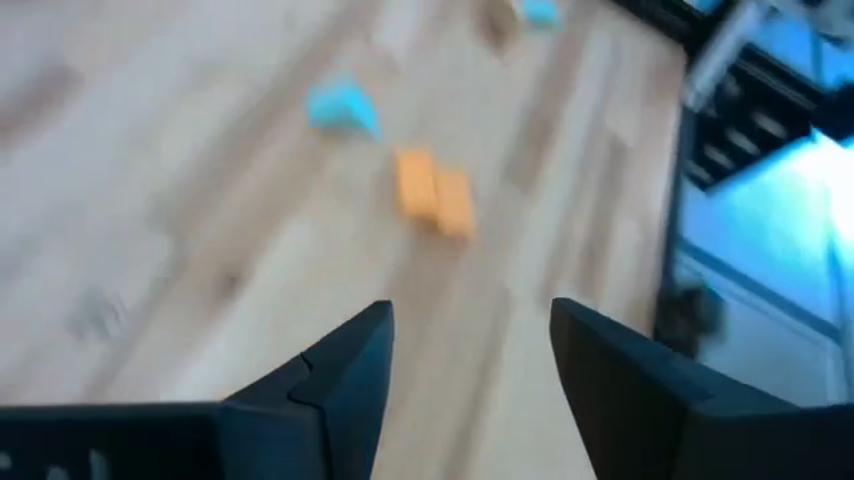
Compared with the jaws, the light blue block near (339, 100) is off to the left.
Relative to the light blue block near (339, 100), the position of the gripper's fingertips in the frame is lower.
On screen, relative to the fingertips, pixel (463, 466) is lower.
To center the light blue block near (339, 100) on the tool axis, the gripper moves 9 cm to the left and 5 cm up.
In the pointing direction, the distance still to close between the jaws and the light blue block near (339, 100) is 29 cm.
